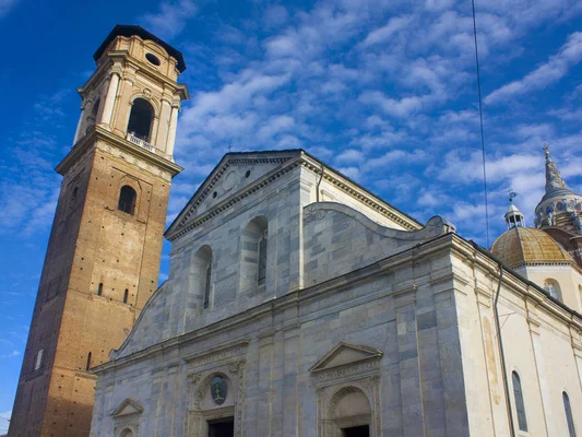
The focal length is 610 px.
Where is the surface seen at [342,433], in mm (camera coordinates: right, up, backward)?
(1227, -5127, -14510)

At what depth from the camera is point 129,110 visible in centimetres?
3801

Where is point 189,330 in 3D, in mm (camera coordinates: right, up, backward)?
(-3466, -3821, -20750)

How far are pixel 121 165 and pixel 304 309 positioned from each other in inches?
906

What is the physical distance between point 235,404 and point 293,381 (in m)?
2.51

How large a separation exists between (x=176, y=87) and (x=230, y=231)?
2330 cm

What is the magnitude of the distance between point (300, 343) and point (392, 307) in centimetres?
306

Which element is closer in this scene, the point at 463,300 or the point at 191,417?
the point at 463,300

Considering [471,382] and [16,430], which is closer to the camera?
[471,382]

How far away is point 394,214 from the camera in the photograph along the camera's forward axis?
69.3 feet

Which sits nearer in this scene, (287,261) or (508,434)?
(508,434)

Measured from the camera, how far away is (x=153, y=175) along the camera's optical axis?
1484 inches

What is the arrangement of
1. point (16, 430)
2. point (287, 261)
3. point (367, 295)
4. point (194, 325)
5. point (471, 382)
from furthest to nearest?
point (16, 430)
point (194, 325)
point (287, 261)
point (367, 295)
point (471, 382)

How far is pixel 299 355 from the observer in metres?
15.9

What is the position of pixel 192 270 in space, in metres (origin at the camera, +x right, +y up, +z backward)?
(-3.55, -1.87, -21.97)

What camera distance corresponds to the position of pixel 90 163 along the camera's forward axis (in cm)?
3496

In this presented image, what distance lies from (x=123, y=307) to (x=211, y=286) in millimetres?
13385

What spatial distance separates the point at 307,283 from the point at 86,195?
67.2 ft

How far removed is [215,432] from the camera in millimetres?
18604

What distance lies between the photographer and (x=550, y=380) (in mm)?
16343

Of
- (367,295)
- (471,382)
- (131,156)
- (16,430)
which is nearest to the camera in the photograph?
(471,382)

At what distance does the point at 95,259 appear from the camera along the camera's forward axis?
32.2 metres

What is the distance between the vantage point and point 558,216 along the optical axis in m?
45.8
